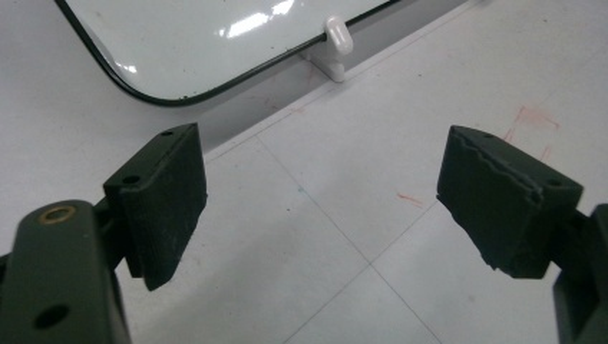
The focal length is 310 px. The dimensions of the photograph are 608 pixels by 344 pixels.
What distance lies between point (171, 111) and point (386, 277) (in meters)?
0.151

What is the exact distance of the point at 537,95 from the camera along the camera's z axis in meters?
0.210

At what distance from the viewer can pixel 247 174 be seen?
0.165 m

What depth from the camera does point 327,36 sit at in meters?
0.180

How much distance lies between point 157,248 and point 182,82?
97 mm

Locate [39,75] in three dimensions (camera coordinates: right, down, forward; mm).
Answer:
(-165, -60, 192)

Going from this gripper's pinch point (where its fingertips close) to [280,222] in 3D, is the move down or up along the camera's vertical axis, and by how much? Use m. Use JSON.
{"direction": "down", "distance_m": 0.030}

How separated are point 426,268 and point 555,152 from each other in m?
0.117

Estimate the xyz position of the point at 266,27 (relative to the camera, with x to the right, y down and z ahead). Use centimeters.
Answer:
(-2.0, -7.6, 16.2)

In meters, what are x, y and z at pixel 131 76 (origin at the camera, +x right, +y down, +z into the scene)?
(-0.076, -0.042, 0.136)

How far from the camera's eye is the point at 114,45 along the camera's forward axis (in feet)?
0.435

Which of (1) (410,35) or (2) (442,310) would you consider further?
(1) (410,35)

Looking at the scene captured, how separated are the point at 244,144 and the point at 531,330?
16.4 cm

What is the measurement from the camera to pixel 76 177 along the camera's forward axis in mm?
159

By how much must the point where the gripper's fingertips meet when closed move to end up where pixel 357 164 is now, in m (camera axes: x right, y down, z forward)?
(0.025, 0.000, 0.065)

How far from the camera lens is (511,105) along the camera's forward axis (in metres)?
0.203

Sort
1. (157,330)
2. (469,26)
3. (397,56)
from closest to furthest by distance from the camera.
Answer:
(157,330) < (397,56) < (469,26)

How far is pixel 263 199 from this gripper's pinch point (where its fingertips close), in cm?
6.0

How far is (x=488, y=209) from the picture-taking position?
81 mm

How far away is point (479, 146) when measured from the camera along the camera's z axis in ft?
0.278

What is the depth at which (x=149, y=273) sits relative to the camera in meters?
0.075

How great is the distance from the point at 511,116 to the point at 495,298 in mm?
117

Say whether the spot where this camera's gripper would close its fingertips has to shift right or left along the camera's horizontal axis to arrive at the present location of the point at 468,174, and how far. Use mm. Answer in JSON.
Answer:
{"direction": "right", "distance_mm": 42}

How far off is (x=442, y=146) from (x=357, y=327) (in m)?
0.112

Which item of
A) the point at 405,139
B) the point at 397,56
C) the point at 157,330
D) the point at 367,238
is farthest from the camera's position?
the point at 397,56

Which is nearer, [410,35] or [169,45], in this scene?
[169,45]
